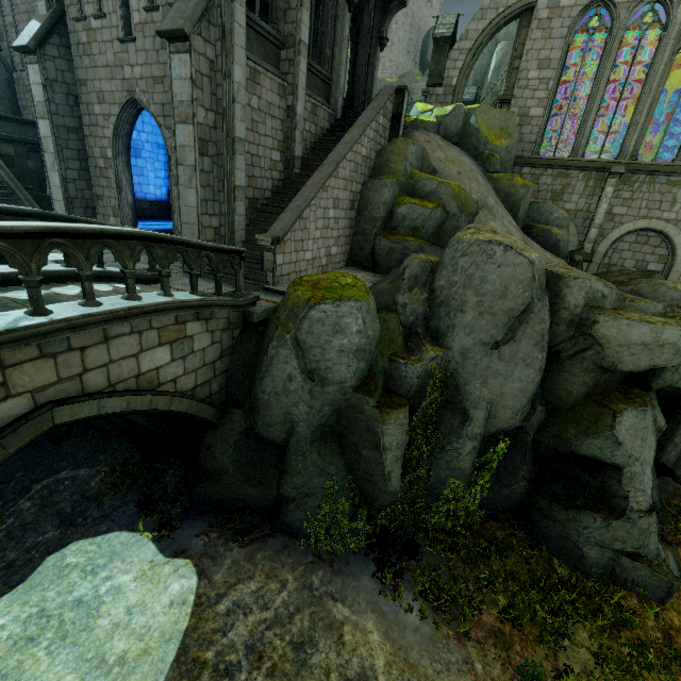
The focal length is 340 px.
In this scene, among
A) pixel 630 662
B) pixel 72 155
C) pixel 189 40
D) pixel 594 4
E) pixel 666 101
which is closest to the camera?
pixel 630 662

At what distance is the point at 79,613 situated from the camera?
7.39m

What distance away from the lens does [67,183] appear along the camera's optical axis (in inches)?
489

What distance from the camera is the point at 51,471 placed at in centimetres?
1067

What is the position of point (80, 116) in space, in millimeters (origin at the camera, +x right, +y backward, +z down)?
(-9354, -12242, -8053)

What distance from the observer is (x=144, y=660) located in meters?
6.54

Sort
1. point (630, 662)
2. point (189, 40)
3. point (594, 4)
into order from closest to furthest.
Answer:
point (630, 662), point (189, 40), point (594, 4)

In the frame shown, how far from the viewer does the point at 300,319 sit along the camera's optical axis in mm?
7508

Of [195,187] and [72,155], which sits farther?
[72,155]

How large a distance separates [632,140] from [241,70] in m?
19.5

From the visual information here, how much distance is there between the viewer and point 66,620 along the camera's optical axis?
7.25 meters

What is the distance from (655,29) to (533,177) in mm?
29314

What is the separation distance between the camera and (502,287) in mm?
8242

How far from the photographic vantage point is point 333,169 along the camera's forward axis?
446 inches

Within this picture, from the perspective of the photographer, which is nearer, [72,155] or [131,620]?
[131,620]

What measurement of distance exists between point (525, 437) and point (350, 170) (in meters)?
10.6

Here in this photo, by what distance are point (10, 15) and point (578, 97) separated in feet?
187

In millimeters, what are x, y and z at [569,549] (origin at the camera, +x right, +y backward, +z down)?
(6008, -8922, 5479)

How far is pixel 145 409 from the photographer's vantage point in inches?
252

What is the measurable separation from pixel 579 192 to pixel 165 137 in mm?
20372

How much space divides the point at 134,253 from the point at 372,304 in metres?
5.07

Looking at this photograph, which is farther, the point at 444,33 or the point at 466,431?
the point at 444,33

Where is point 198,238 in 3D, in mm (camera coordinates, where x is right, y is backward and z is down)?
(-4250, -10188, -3040)
